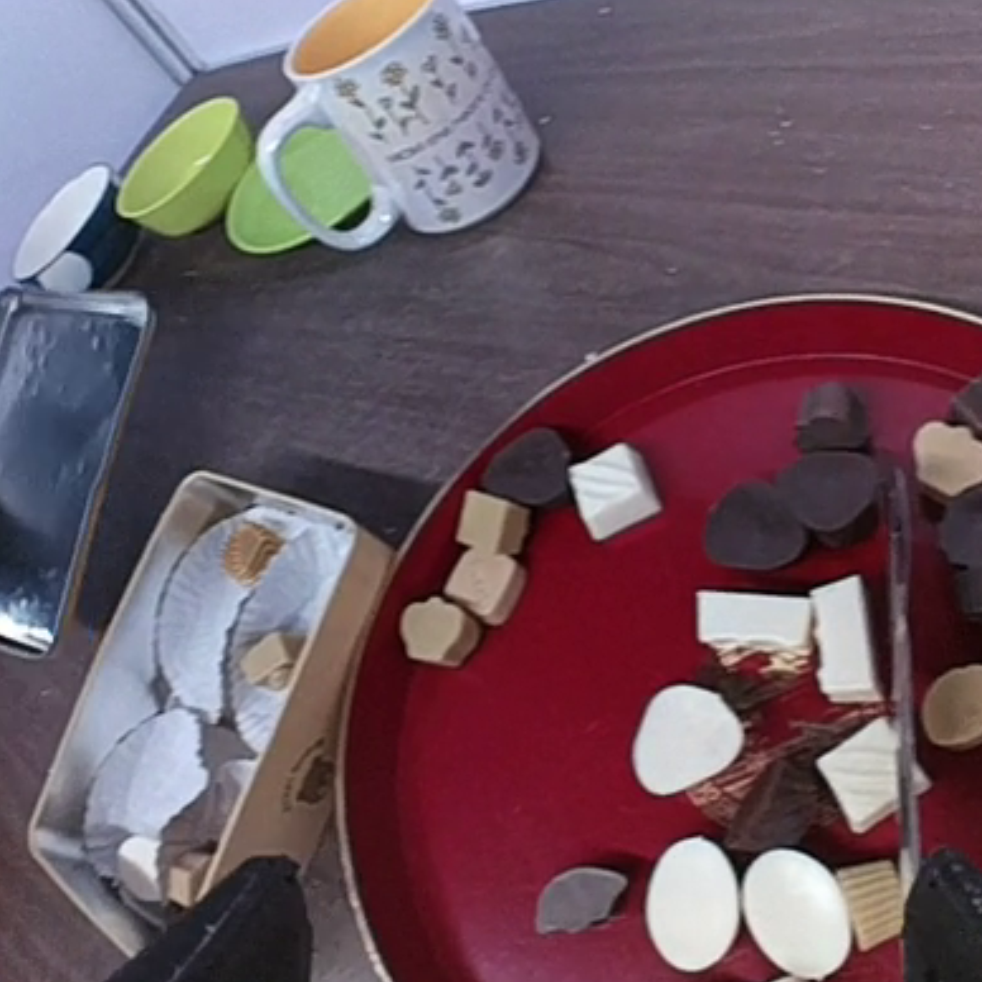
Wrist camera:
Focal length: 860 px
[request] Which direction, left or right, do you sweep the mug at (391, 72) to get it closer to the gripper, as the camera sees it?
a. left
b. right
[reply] b.
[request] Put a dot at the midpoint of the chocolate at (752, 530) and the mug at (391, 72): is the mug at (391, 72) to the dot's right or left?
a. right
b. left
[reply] b.
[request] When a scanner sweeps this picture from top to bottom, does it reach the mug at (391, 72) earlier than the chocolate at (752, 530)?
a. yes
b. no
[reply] a.
